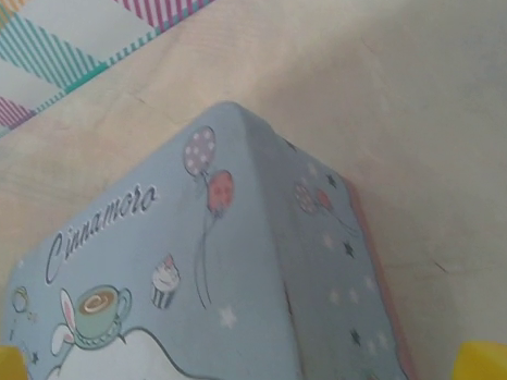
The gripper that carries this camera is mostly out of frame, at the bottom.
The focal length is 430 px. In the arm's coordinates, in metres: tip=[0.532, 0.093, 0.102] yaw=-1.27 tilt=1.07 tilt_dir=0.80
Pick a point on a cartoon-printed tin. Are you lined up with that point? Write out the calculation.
Cartoon-printed tin: pixel (206, 320)
Going straight down, the gripper lands at: (272, 368)
Offset right in the image: about -0.022 m
Offset up in the image: about 0.014 m
Image right, in the arm's axes = (cos(yaw), sin(yaw)) = (cos(-1.27), sin(-1.27)) = (0.296, -0.955)
Image up, in the arm's axes = (-sin(yaw), cos(yaw)) = (0.955, 0.296)
Move = offset right * image right + offset up * image up = -0.022 * (0.296, -0.955) + 0.014 * (0.955, 0.296) = (0.007, 0.025) m
Goal = tip + move = (0.532, 0.093) + (0.007, 0.025) = (0.539, 0.118) m
Distance to move = sqrt(0.007^2 + 0.025^2) = 0.026 m
Lined up (within 0.02 m)? 0.026 >= 0.02, so no
